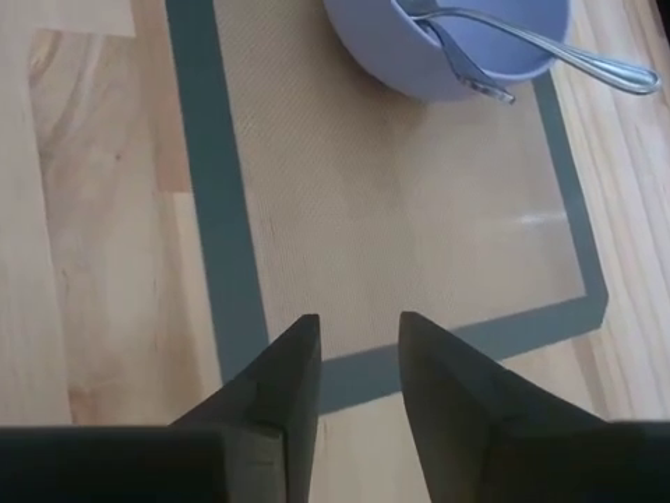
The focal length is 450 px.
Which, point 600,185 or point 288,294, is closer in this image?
point 288,294

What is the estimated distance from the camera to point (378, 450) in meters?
0.232

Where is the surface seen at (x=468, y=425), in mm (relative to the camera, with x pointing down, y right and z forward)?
(26, 20, 69)

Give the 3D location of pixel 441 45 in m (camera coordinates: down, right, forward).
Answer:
(-0.090, 0.047, 0.201)

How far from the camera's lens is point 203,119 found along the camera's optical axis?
0.734 feet

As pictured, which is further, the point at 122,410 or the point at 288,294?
the point at 288,294

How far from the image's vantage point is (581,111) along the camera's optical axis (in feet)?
1.244

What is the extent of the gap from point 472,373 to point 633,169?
41.1 cm

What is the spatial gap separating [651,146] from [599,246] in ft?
0.467

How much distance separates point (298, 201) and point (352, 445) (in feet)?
0.415

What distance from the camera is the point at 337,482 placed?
0.218m

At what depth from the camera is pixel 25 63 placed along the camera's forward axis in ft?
0.626

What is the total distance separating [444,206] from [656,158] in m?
0.269

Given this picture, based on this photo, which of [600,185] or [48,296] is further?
[600,185]

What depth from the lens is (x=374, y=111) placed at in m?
0.276

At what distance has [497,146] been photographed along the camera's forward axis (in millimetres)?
322

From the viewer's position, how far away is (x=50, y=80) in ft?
0.638

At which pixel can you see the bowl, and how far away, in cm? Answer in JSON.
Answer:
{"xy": [436, 50], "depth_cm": 20.2}
